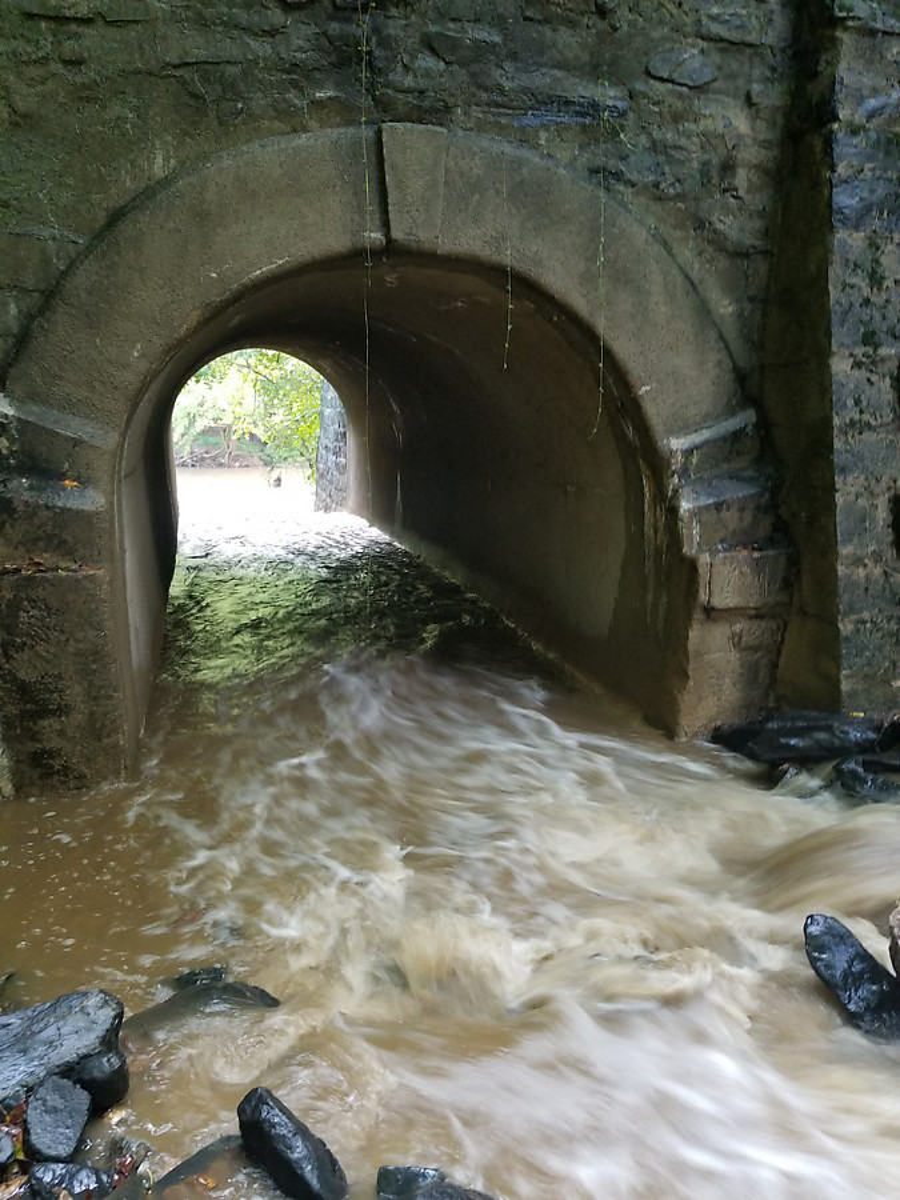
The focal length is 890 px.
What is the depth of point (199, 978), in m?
2.557
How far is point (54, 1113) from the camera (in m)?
1.851
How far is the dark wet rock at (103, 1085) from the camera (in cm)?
196.9
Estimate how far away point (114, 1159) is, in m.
1.863
